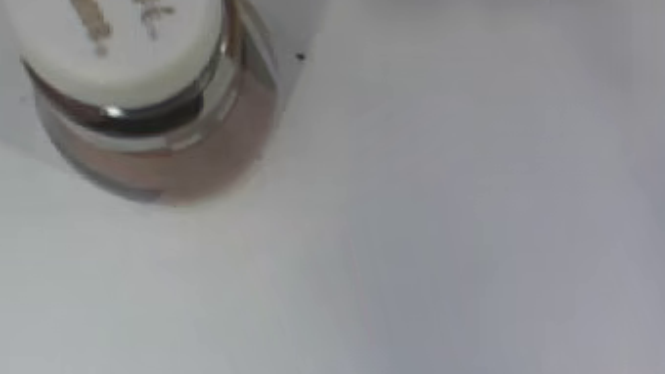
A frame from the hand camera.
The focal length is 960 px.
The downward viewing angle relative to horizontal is 84°.
